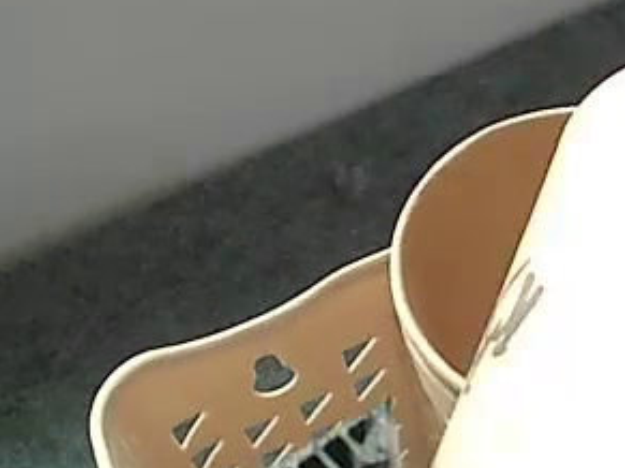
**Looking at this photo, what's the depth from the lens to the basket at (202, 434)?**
Roughly 0.256 metres from the viewpoint.

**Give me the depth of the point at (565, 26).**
The camera is 0.508 metres from the point at (565, 26).

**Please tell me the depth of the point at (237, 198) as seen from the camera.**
That's 0.479 metres.

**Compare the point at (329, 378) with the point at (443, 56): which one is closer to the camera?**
The point at (329, 378) is closer.

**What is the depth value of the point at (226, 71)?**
Roughly 0.459 metres.

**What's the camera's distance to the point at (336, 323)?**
0.242 metres from the camera.

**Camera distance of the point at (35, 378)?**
0.435 metres.

